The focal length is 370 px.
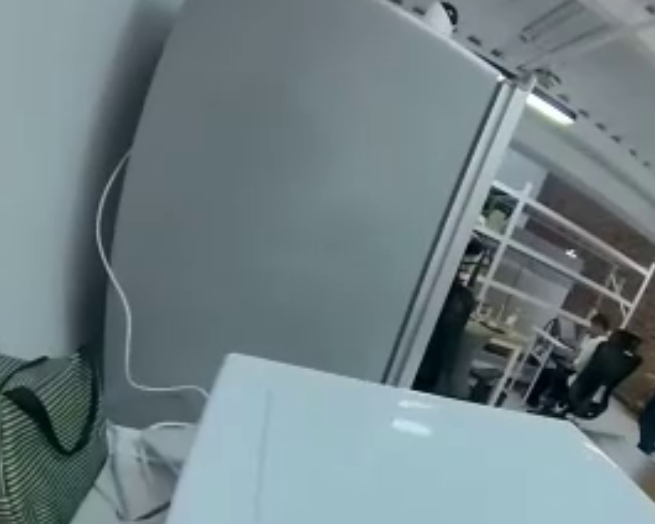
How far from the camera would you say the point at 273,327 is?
2.024ft

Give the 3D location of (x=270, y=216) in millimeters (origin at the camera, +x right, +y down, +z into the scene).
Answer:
(-83, -68, 589)

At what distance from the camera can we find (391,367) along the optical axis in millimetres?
685

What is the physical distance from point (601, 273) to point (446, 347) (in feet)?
10.84

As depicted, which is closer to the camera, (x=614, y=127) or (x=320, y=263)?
(x=320, y=263)

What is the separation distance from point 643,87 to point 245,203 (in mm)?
2986

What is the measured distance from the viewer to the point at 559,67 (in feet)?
8.43

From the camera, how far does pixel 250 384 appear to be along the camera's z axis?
0.30m

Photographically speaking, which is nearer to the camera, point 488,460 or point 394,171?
point 488,460

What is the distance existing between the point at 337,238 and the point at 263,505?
0.48m

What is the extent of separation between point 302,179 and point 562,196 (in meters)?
4.21

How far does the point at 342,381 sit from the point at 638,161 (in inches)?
166.00

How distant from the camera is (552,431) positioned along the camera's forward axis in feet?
1.12

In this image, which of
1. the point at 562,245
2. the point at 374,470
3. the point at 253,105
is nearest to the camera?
the point at 374,470

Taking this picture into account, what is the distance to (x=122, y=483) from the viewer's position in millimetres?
438

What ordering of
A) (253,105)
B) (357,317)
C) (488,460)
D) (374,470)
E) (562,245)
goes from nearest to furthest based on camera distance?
(374,470) → (488,460) → (253,105) → (357,317) → (562,245)

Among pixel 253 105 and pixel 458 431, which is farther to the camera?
pixel 253 105

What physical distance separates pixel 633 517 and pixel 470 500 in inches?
6.97

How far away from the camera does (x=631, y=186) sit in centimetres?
325.9

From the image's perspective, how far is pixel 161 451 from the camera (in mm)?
473

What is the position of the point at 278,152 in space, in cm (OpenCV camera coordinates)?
(-7.3, -15.8, 57.5)

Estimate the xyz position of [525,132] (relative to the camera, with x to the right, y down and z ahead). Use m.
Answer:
(1.767, -1.339, 3.311)

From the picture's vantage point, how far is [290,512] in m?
0.17
